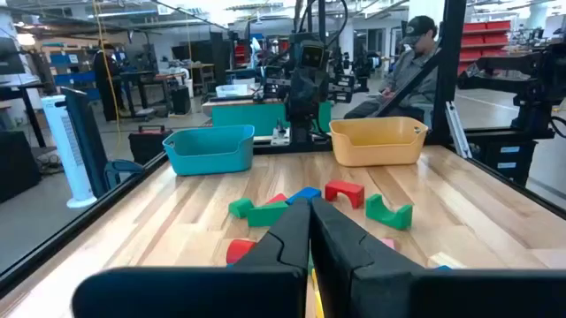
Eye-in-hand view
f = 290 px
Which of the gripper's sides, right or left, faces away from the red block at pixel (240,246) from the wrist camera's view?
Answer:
right
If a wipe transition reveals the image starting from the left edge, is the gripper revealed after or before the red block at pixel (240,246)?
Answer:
after
